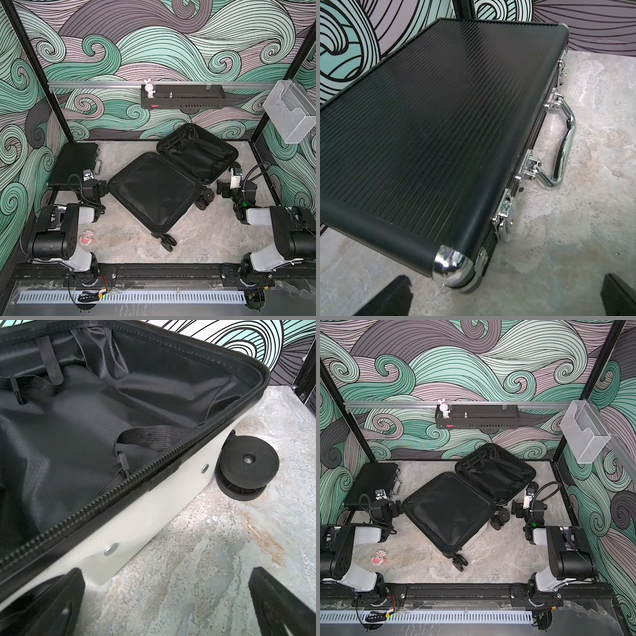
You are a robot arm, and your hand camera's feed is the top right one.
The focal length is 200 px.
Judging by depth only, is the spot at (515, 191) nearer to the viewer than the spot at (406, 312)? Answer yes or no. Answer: No
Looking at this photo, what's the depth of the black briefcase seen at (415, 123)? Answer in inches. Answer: 7.0
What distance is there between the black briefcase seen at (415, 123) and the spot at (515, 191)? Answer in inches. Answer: 3.8
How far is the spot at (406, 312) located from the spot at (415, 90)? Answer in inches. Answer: 6.9
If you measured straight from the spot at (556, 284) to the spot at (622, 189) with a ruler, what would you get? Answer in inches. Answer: 3.9
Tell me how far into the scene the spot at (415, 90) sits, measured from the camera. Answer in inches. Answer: 8.3
